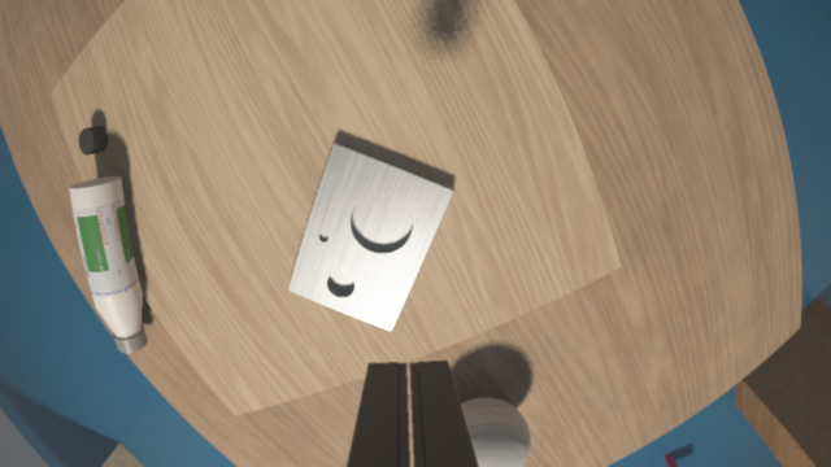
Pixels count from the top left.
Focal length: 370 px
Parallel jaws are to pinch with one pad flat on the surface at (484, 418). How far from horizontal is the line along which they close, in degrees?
9
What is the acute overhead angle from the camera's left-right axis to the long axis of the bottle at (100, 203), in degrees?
88
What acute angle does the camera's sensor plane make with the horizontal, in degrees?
18
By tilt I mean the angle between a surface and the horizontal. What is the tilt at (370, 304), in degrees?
0
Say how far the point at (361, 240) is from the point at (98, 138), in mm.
221
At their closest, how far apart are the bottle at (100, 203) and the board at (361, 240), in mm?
134
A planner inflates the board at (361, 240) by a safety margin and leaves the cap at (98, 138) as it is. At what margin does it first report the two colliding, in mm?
185
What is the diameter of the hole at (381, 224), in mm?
37
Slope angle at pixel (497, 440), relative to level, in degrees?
52
